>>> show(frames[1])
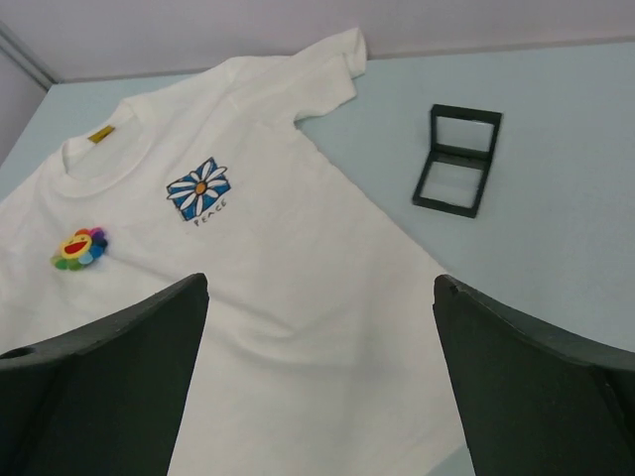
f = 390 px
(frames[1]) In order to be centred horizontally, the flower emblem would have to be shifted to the right.
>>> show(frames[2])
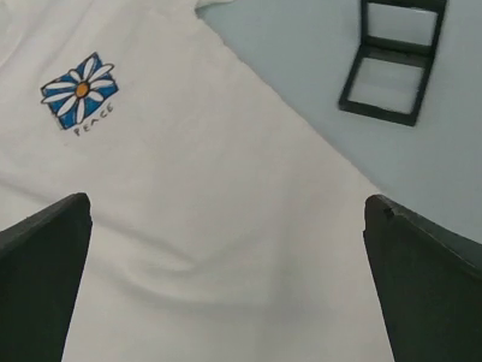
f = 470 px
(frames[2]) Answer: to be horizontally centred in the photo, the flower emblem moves right.
